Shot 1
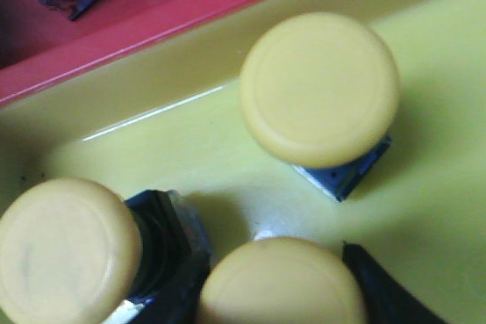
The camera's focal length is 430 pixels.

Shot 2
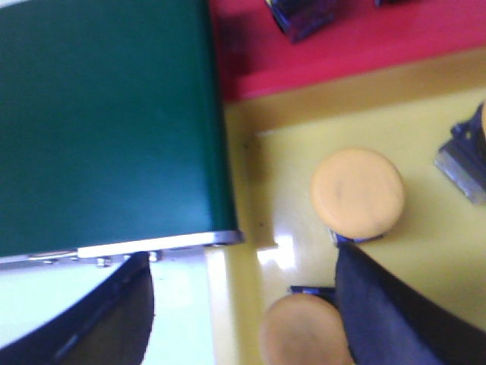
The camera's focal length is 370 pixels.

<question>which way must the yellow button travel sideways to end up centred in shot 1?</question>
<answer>right</answer>
